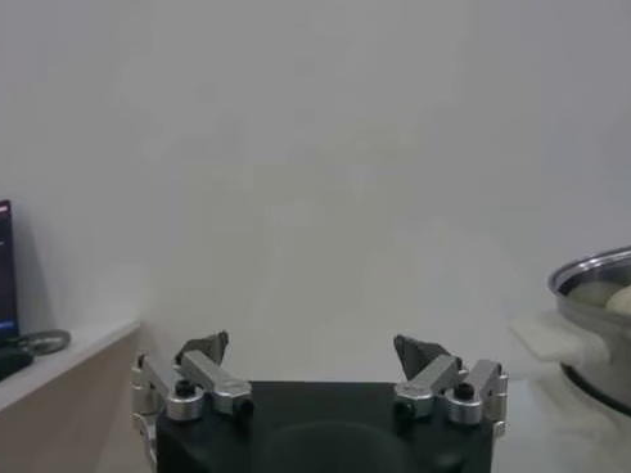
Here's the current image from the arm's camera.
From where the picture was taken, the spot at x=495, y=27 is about 26 inches away.
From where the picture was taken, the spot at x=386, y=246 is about 28 inches away.
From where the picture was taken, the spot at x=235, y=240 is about 29 inches away.
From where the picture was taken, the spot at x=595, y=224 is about 27 inches away.
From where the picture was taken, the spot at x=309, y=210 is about 28 inches away.
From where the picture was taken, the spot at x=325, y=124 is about 28 inches away.
